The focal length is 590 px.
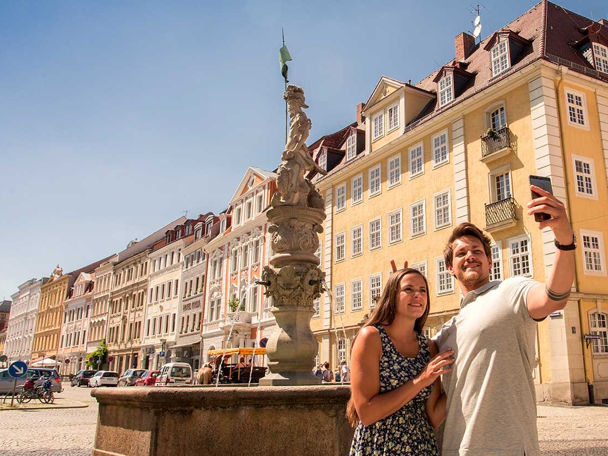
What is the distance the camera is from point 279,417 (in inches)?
223

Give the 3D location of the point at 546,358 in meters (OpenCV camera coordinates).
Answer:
(8.27, 4.46, 19.70)

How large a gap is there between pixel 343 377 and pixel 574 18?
2021 centimetres

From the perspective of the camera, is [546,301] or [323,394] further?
[323,394]

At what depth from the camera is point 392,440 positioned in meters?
2.76

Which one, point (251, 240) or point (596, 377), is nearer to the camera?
point (596, 377)

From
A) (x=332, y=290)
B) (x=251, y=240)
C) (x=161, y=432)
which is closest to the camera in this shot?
(x=161, y=432)

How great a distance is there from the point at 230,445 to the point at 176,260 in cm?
5139

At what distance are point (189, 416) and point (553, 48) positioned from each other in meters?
22.8

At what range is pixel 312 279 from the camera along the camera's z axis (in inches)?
345

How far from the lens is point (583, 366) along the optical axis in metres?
18.8

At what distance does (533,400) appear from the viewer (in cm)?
250

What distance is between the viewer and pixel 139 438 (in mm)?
5547

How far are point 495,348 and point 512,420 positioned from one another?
0.98 feet

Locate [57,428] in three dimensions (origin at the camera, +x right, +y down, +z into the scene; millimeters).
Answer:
(-5136, 4207, 12940)

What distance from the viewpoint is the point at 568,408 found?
1760cm

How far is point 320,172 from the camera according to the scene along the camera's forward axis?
381 inches

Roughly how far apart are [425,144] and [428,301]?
84.4 feet

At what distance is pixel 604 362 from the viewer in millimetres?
19186

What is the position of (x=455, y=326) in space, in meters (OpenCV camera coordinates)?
(0.72, 0.46, 2.76)

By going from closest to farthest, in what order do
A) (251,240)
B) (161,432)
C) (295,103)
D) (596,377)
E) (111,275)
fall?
(161,432)
(295,103)
(596,377)
(251,240)
(111,275)

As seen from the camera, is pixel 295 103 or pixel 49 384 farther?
pixel 49 384

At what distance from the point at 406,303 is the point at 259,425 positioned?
3.30m
